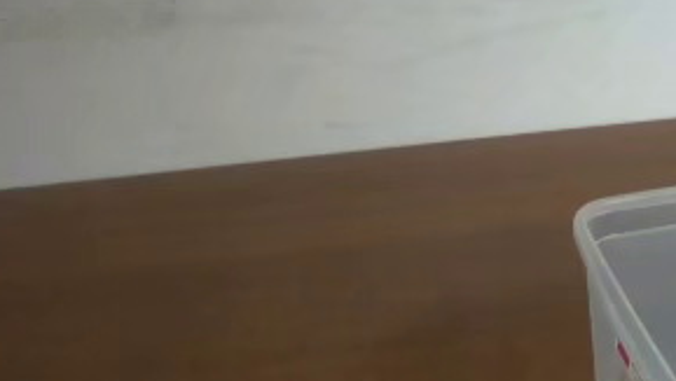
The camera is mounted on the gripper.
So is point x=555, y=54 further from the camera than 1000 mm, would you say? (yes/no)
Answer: No.
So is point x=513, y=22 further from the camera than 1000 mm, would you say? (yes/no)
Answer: No.
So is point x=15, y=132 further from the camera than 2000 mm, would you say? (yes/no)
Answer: No.
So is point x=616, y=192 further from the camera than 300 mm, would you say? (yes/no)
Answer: Yes.
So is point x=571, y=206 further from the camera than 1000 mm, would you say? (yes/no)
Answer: No.
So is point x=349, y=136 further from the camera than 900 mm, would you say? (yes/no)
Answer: No.
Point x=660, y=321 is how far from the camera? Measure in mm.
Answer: 317 mm.
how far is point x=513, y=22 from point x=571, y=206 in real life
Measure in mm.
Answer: 170 mm.
